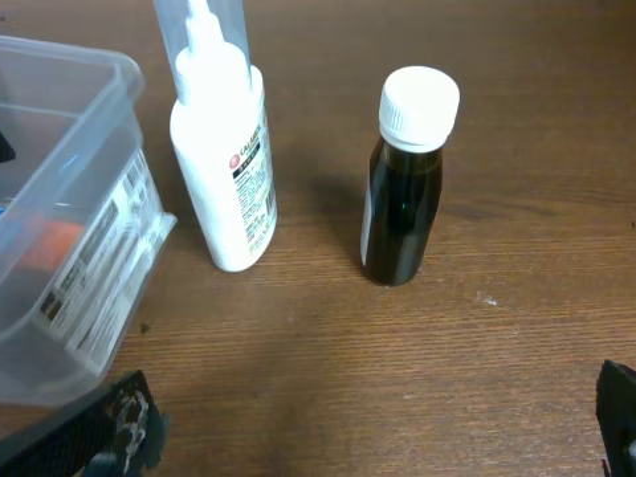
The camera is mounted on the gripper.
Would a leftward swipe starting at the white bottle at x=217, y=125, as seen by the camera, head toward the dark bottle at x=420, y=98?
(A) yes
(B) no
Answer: (B) no
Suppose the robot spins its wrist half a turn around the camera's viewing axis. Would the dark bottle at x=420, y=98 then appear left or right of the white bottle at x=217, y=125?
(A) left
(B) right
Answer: (A) left
